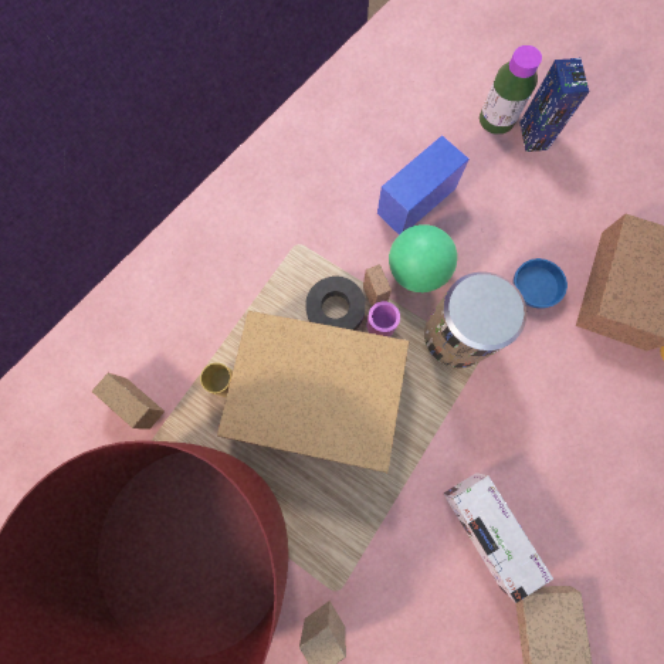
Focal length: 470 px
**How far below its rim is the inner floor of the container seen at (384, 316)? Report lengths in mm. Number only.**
37

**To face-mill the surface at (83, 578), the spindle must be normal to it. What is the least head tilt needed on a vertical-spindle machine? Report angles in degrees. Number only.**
84

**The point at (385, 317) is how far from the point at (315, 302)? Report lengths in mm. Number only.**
81

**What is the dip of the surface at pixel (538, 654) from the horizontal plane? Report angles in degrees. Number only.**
1

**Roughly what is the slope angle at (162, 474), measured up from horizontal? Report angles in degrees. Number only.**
0

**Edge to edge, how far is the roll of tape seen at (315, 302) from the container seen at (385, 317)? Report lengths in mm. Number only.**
5

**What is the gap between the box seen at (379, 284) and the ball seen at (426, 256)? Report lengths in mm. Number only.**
14

